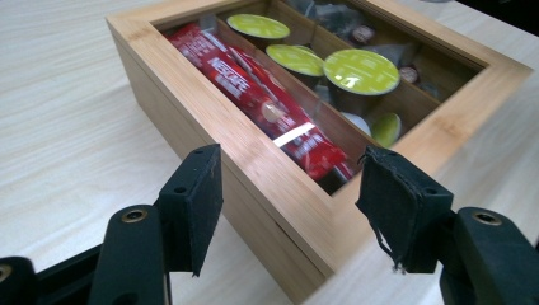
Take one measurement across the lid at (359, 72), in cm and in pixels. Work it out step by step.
Actual span ≈ 5.3 cm
Endpoints: (324, 72), (397, 72)
Span in the image = 397 - 324 = 73 px
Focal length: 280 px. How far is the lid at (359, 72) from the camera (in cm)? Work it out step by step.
Distance = focal length × actual span / span in the image = 280 × 5.3 / 73 = 20.3 cm
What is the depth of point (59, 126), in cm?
24.4
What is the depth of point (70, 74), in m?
0.29
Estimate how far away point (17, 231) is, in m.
0.19
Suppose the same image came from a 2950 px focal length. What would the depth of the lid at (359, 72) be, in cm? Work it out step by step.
Distance = focal length × actual span / span in the image = 2950 × 5.3 / 73 = 214.2 cm
